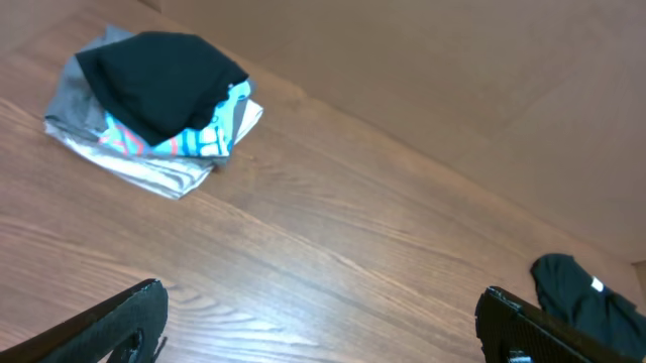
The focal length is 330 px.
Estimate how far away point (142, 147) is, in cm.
53.0
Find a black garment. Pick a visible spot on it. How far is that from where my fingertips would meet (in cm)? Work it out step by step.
Where the fingertips would meet: pixel (320, 298), depth ≈ 9.5 cm
Black garment: pixel (159, 76), depth ≈ 52.8 cm
Ahead = object depth − fingertip depth = 52.8 − 9.5 = 43.3 cm
Right of the fingertips ≈ -26.5 cm
Down from the fingertips ≈ -20.7 cm
Distance = √(ahead² + right² + down²) = √(43.3² + (-26.5)² + (-20.7)²) = 54.8 cm
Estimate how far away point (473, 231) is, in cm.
80.8
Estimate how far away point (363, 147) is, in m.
0.803
